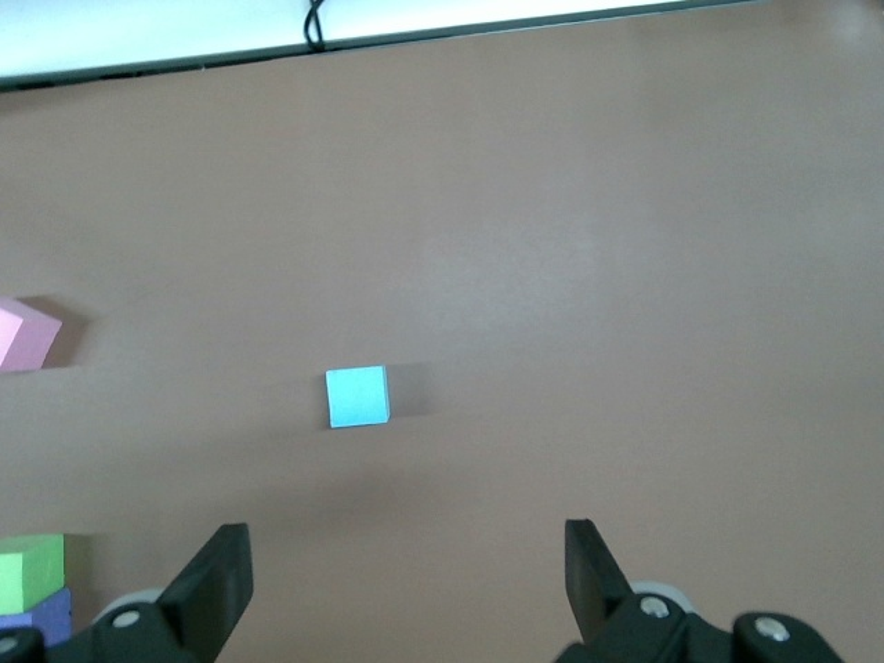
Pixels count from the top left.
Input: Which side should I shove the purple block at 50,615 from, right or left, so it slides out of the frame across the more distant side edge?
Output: left
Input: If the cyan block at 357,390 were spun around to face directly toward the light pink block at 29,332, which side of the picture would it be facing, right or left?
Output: left
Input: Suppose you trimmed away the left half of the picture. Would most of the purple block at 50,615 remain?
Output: no
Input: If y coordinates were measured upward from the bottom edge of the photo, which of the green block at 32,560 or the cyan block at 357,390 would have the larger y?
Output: the cyan block
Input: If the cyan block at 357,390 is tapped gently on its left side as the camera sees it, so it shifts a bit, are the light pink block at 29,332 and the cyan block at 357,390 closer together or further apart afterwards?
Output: further apart
